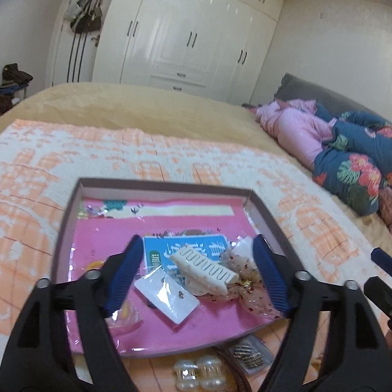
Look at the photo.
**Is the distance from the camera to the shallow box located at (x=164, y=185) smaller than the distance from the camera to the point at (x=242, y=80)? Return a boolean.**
true

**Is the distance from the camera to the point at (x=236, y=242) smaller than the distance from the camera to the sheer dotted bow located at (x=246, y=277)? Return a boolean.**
false

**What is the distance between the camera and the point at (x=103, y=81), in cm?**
about 185.2 cm

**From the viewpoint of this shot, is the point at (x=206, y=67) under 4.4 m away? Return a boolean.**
true

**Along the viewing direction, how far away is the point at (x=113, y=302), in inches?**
about 2.5 in

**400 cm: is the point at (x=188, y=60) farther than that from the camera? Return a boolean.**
false

